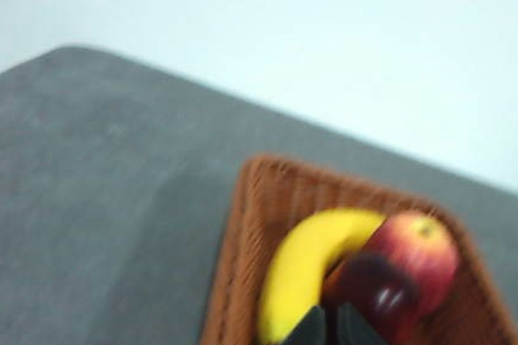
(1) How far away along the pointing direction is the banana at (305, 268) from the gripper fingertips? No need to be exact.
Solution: 8 in
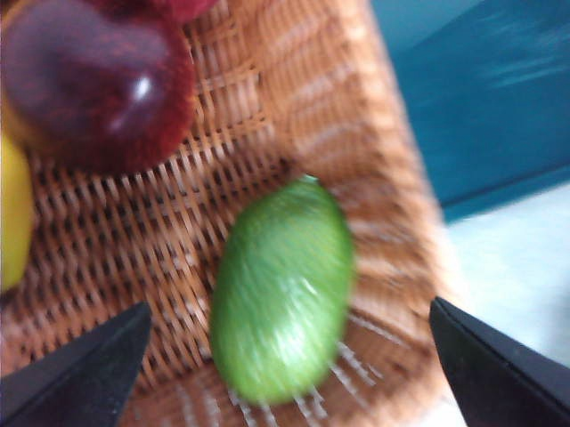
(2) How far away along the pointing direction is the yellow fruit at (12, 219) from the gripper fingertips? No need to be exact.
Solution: 1 in
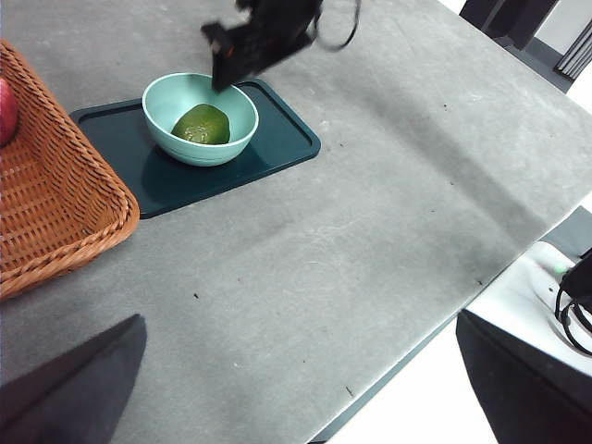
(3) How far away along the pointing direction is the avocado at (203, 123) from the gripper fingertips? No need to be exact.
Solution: 14 in
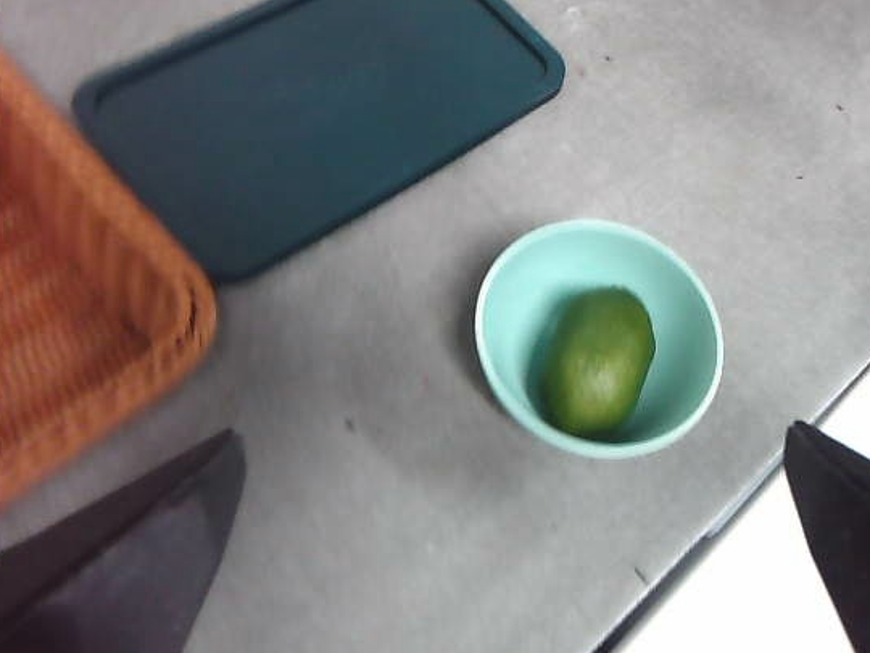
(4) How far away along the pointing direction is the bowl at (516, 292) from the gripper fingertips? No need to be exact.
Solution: 10 in
